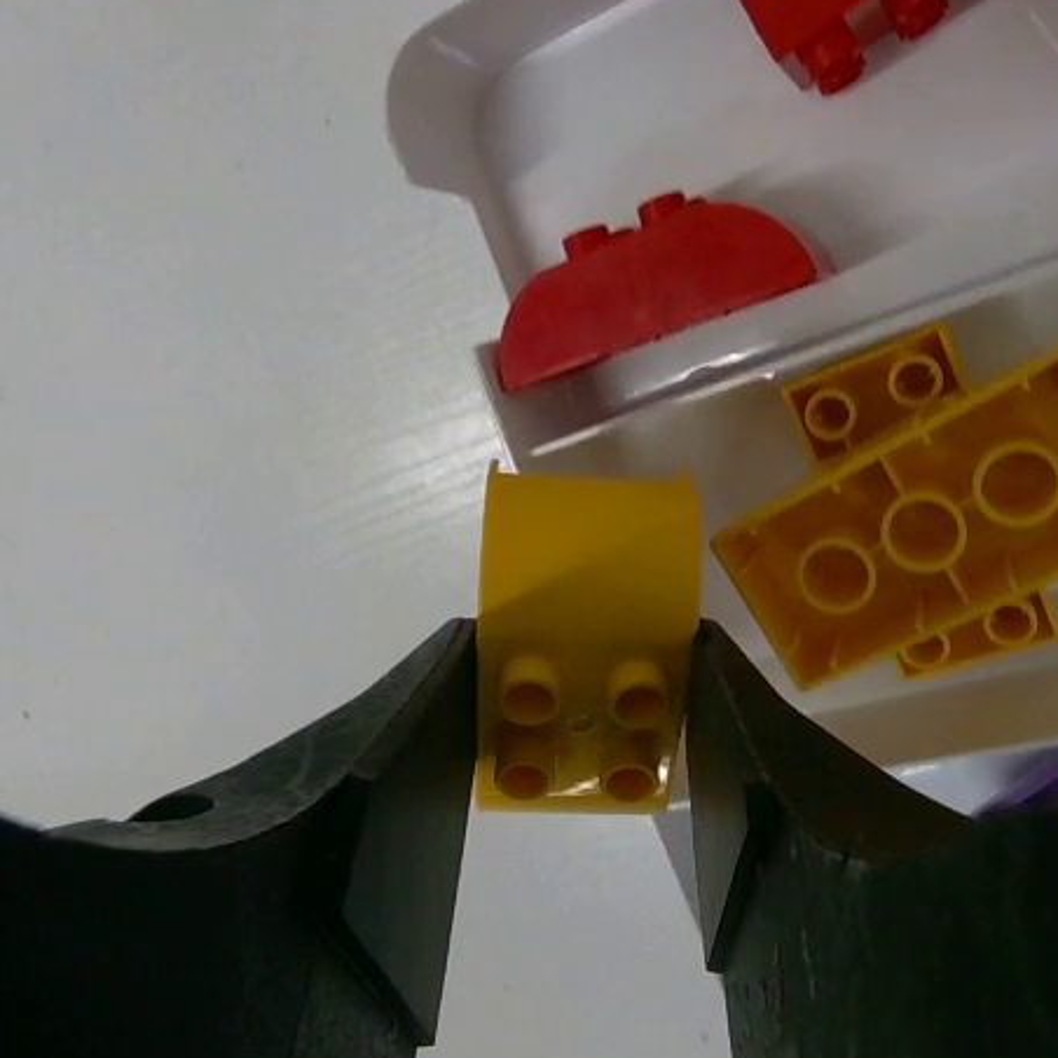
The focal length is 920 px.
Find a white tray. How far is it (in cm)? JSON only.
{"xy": [1000, 150], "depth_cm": 16.9}
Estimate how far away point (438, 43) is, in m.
0.17
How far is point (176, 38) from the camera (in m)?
0.22
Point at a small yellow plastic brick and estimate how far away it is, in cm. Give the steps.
Location: (588, 602)
Opposite edges: (577, 810), (596, 481)
Size in the image = √((596 - 577)² + (810 - 481)²) = 330 px
True size ≈ 5.3 cm
Distance from the camera = focal length × true size / size in the image = 920 × 5.3 / 330 = 14.8 cm
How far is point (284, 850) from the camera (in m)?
0.06
